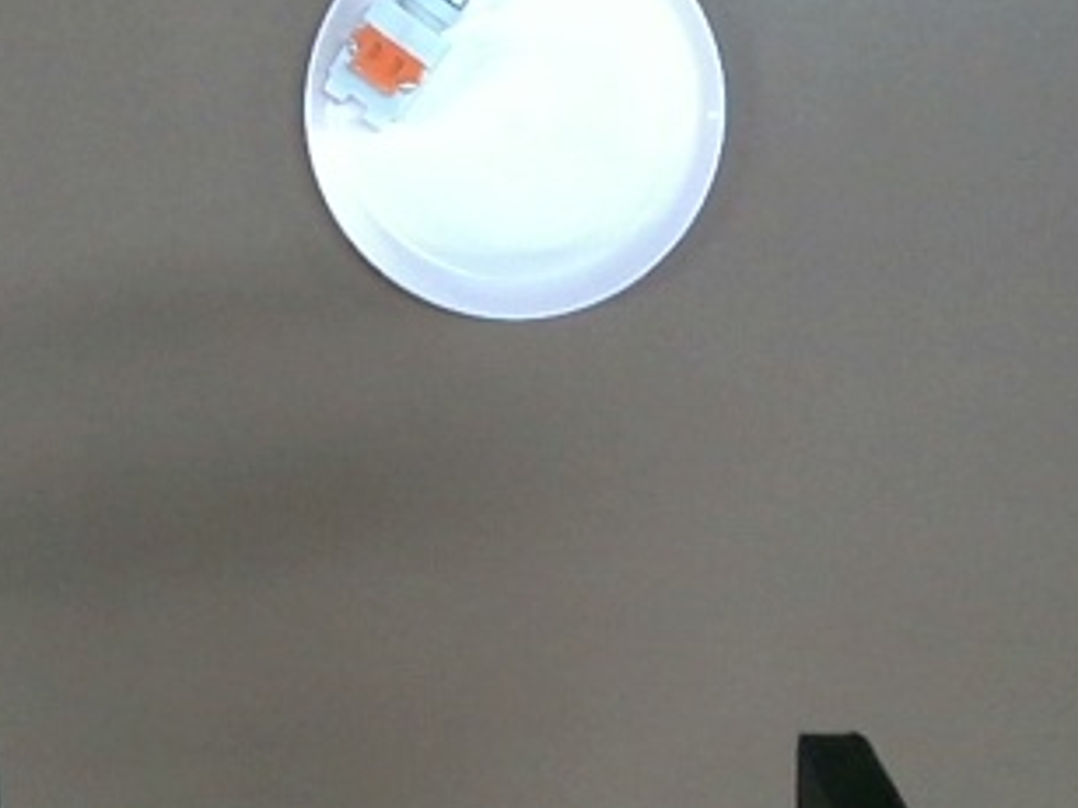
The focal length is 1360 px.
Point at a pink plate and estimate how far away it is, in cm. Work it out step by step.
Pixel: (516, 110)
Edges: (306, 108), (726, 108)
Size in pixels = 726 - 306 = 420 px
Physical size ≈ 18.5 cm
Distance from the camera = focal length * physical size / size in pixels = 1360 * 18.5 / 420 = 59.9 cm
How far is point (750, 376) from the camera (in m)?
0.62
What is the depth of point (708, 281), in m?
0.62
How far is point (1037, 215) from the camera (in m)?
0.61
